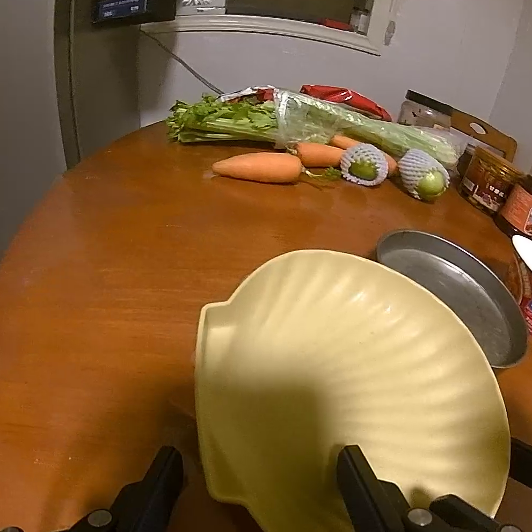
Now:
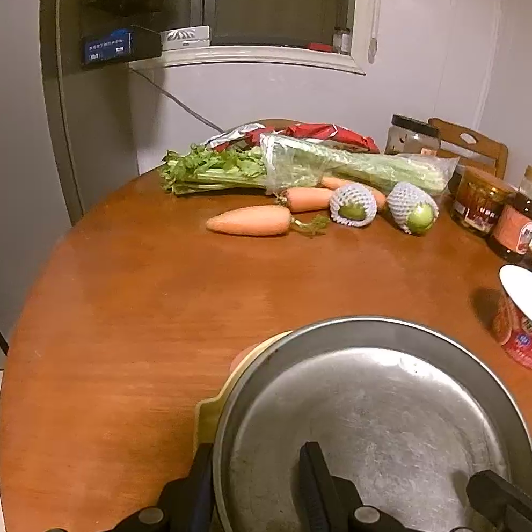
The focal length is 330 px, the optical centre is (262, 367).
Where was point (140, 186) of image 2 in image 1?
[145, 135]
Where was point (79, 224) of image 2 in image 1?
[78, 166]
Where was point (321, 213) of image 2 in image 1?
[331, 169]
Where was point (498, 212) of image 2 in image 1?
[508, 192]
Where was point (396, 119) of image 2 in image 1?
[410, 94]
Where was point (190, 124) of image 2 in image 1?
[198, 90]
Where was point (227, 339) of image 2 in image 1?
[231, 276]
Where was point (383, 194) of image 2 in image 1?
[393, 159]
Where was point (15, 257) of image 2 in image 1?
[9, 212]
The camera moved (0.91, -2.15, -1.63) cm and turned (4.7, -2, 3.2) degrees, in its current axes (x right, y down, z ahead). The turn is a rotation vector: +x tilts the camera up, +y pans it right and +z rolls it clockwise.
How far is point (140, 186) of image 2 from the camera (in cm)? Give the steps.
Match in image 1: (145, 135)
Lens distortion: too large to triangulate
Depth ~ 43.5 cm
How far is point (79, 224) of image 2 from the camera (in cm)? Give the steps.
Match in image 1: (78, 166)
Lens distortion: too large to triangulate
Depth ~ 35.4 cm
